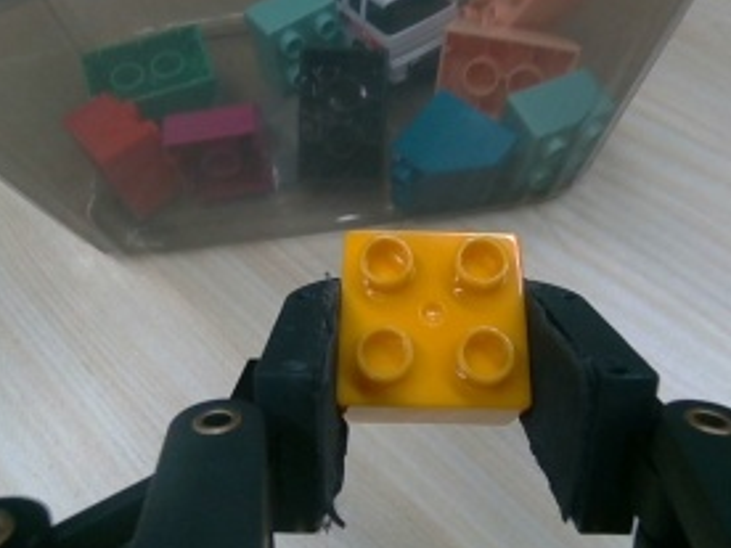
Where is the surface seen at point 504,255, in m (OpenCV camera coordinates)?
(0.024, -0.003, 0.100)

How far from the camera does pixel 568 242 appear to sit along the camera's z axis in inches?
8.18

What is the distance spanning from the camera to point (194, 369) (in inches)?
7.71

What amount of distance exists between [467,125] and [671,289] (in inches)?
3.77

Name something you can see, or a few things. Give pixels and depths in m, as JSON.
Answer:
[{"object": "loose bricks", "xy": [350, 83], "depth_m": 0.143}, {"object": "yellow four-stud brick", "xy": [430, 321], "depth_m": 0.098}]

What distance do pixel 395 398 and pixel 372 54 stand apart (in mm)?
82

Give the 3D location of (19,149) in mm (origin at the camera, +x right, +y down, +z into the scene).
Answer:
(-90, -32, 152)

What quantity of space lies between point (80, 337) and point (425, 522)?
134 millimetres

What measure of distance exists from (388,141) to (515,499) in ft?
0.368

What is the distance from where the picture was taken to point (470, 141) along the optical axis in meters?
0.173

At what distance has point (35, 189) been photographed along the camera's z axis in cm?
16.9

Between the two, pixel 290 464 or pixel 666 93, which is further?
pixel 666 93

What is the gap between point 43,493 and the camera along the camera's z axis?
0.180 m

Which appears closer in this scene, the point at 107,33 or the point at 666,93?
the point at 107,33

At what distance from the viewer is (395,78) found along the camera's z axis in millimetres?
143

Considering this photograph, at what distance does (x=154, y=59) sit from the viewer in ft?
0.418

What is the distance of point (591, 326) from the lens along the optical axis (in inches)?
3.32

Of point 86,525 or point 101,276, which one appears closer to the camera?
point 86,525
